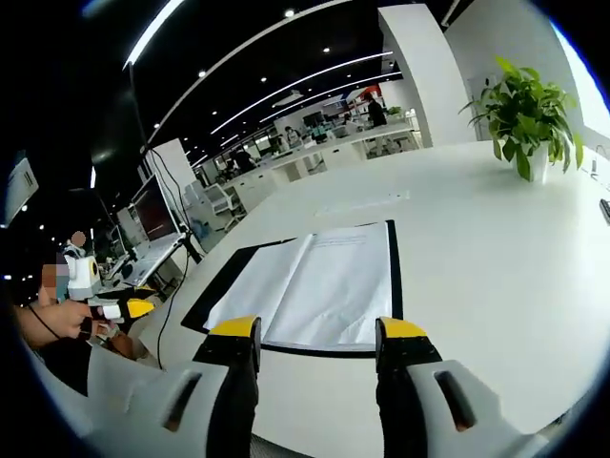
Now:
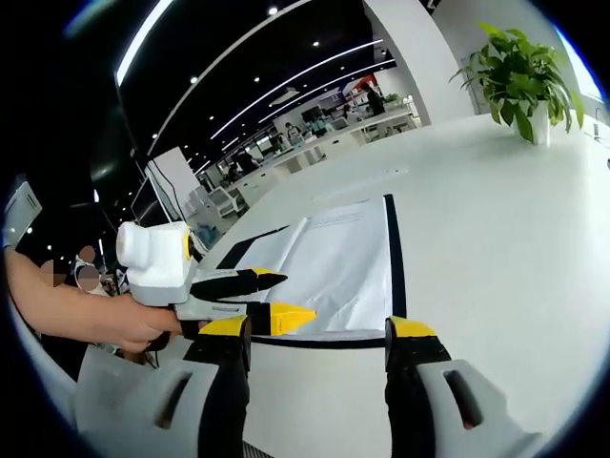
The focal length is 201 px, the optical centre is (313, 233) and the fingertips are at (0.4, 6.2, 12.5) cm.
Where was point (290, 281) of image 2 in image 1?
[299, 296]
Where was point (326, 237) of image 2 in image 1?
[332, 256]
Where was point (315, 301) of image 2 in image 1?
[325, 317]
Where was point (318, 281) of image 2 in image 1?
[327, 298]
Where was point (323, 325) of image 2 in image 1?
[334, 339]
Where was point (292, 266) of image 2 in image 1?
[300, 282]
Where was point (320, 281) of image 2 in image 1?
[328, 298]
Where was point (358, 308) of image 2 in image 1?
[365, 326]
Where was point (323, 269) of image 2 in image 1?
[330, 287]
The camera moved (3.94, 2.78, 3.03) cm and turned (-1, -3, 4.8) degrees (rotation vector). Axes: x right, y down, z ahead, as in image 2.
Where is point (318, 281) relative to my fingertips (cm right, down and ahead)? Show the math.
In image 1: (327, 298)
Lens distortion: small
With the camera's turn undone = (327, 298) rotated by (1, 3, -4.8) degrees = (343, 293)
Shift in x = 343 - 318 = 25 px
Pixels from centre = 343 - 313 = 30 px
Depth = (focal length · move right - pixels from centre · move ahead) / shift = (201 · 3.94 - 30 · 3.03) / 25 = (791.94 - 90.9) / 25 = 701.04 / 25 = 28.0 cm
Right of the camera ≈ 0.8 cm
Down from the camera ≈ 6.8 cm
Offset = (right, down, depth) - fingertips = (0.8, 6.8, 28.0) - (0.4, 6.2, 12.5) = (0.4, 0.6, 15.5) cm
Between the fingers? no
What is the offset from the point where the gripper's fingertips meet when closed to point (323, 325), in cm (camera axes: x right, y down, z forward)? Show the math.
In image 1: (334, 339)
Lens distortion: too large to triangulate
Depth by eye ≈ 20.2 cm
Right of the camera ≈ 1.1 cm
Down from the camera ≈ 10.1 cm
Offset = (right, down, depth) - fingertips = (1.1, 10.1, 20.2) - (0.4, 6.2, 12.5) = (0.7, 3.9, 7.7) cm
Between the fingers? no
